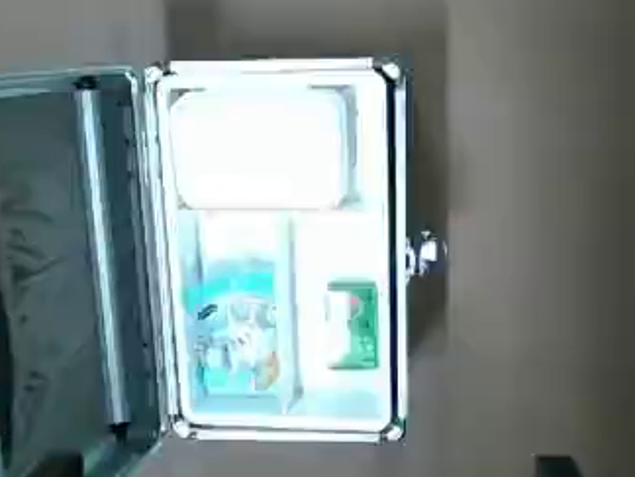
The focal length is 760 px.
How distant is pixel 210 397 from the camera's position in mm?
546

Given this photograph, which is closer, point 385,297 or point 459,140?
point 385,297

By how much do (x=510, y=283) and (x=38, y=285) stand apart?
0.350m

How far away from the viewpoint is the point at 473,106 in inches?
22.35

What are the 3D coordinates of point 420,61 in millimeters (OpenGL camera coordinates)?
(77, 132, -565)

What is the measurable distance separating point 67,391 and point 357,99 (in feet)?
0.828

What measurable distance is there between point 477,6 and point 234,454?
0.419 meters

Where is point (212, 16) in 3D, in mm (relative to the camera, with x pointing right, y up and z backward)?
(-79, 168, -577)

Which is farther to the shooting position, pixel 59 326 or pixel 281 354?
pixel 281 354

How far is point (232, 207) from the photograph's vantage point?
19.43 inches

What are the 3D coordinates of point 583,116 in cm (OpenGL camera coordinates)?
(19.9, 9.1, -56.0)

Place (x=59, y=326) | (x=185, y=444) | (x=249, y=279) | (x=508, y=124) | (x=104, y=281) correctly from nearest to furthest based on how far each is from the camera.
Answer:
1. (x=59, y=326)
2. (x=104, y=281)
3. (x=249, y=279)
4. (x=508, y=124)
5. (x=185, y=444)

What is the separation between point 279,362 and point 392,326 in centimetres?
9.0

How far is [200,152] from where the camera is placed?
48.6cm

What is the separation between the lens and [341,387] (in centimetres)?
53.9

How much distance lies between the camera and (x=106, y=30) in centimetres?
58.9

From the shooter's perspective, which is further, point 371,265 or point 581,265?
point 581,265

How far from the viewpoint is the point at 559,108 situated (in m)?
0.560

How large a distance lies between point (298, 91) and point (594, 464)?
401 mm

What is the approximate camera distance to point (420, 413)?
2.080ft

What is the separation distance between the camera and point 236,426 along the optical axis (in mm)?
531

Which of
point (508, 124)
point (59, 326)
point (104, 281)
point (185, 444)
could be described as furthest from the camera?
point (185, 444)
